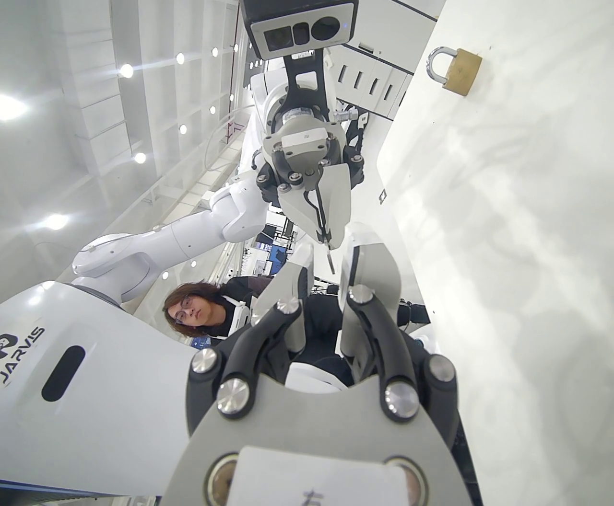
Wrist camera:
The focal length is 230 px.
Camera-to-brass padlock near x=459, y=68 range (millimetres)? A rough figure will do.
264 millimetres

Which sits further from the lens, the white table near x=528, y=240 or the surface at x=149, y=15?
The surface at x=149, y=15

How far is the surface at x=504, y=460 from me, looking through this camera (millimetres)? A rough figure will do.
143 millimetres

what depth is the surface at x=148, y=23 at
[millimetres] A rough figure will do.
2962 millimetres

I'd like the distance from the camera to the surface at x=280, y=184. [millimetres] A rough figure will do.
171 millimetres

